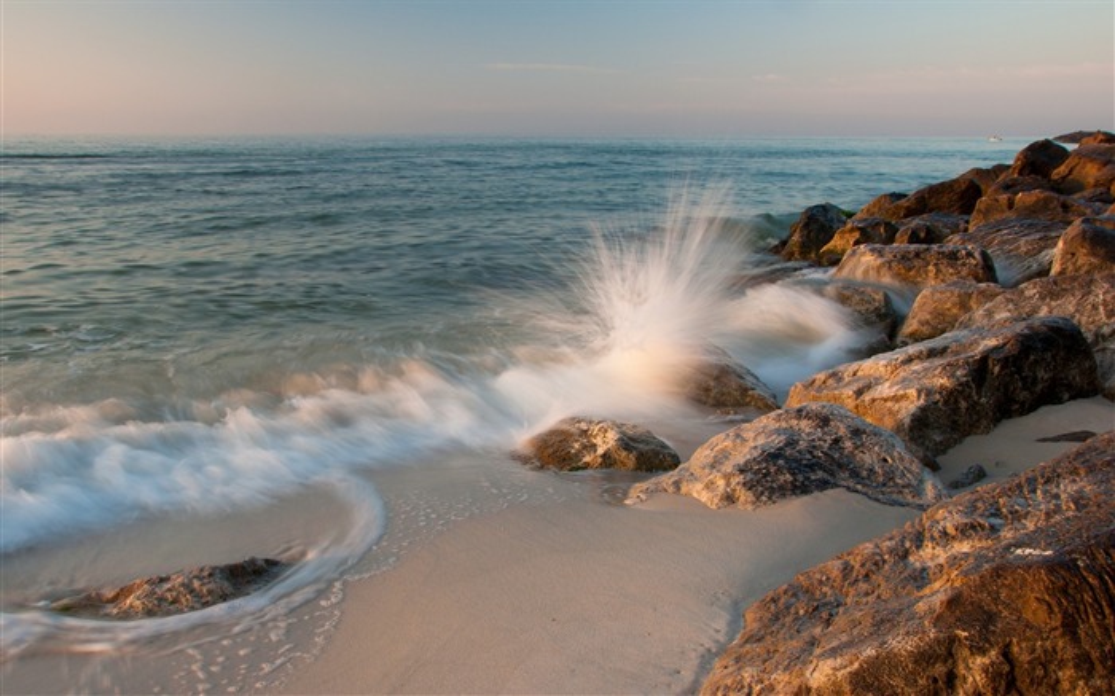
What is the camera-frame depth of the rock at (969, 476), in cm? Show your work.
Opposite edges: (950, 489), (982, 465)
Actual size across the line of sight ≈ 21.6 cm
Size in pixels = sqrt((982 - 950)^2 + (489 - 465)^2) = 40 px
Focal length ≈ 790 px
Distance from the camera = focal length * actual size / size in pixels = 790 * 21.6 / 40 = 426.6 cm
